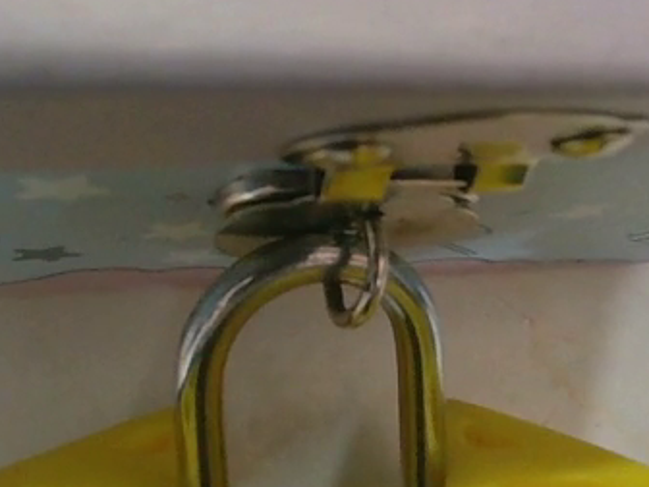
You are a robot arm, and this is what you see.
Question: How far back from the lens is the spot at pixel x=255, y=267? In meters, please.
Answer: roughly 0.068 metres

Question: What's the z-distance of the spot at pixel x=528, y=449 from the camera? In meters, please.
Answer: roughly 0.079 metres

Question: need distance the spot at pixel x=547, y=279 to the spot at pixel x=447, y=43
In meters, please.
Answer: roughly 0.090 metres

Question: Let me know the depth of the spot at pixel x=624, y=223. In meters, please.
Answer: roughly 0.082 metres

